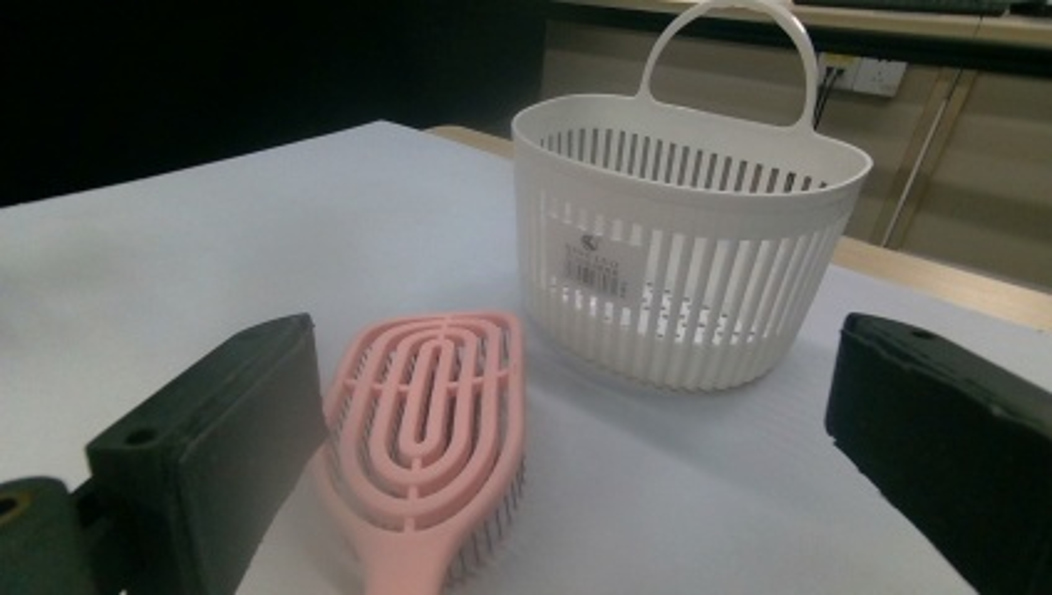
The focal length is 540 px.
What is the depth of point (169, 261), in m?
0.34
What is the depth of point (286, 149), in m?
0.53
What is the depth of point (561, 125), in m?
0.31
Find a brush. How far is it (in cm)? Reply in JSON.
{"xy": [427, 422], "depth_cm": 18.8}
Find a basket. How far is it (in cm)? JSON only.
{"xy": [681, 249], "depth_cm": 20.4}
